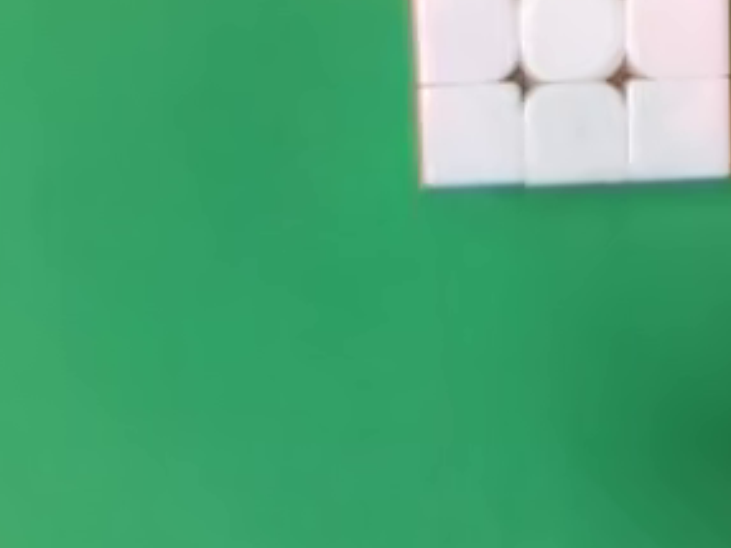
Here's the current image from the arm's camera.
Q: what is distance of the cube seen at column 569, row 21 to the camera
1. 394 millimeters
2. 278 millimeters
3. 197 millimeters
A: 2
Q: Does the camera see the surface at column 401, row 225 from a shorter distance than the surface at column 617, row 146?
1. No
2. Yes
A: 1
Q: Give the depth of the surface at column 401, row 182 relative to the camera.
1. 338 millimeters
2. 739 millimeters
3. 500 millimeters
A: 1
